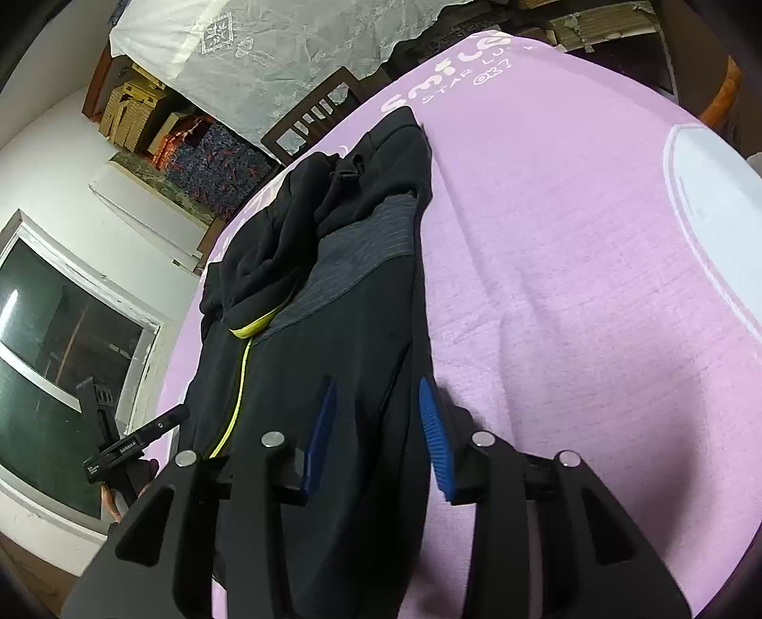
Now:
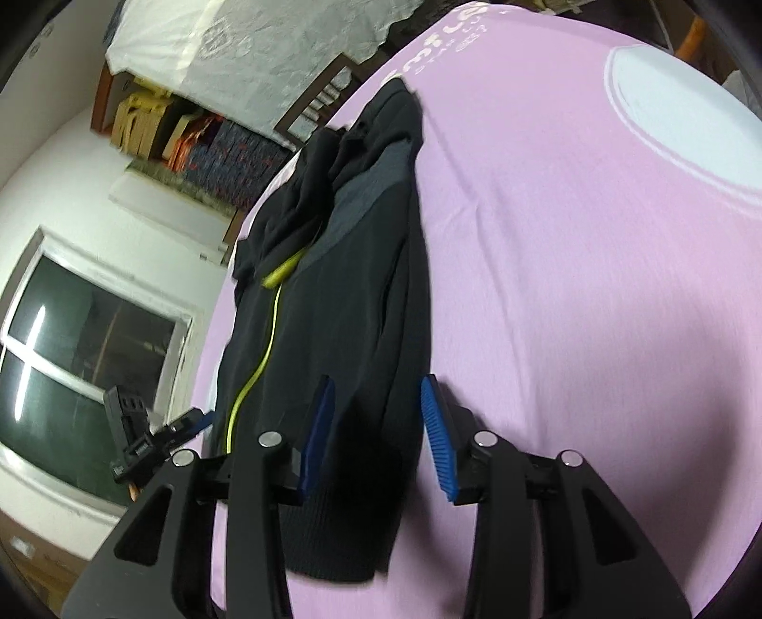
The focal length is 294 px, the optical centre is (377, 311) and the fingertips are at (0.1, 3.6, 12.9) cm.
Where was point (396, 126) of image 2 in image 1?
[400, 173]
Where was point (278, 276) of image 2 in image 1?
[248, 330]
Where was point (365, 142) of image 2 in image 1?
[360, 182]
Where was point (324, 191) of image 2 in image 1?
[308, 239]
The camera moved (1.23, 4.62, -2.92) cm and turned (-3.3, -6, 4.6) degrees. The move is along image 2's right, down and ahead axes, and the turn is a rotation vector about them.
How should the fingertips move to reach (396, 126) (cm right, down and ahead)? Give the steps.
In image 1: (400, 173)
Lens distortion: too large to triangulate
Estimated depth ≈ 22.2 cm
Right of the camera ≈ 1.7 cm
Down from the camera ≈ -16.3 cm
Offset = (right, down, depth) - fingertips = (1.7, -16.3, 22.2) - (0.1, 3.6, 12.9) = (1.6, -19.9, 9.3) cm
Between the fingers? no
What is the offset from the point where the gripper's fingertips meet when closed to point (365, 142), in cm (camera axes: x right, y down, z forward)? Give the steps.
In image 1: (360, 182)
Lens distortion: too large to triangulate
Estimated depth ≈ 26.4 cm
Right of the camera ≈ -1.2 cm
Down from the camera ≈ -17.3 cm
Offset = (right, down, depth) - fingertips = (-1.2, -17.3, 26.4) - (0.1, 3.6, 12.9) = (-1.3, -20.9, 13.5) cm
Between the fingers? no
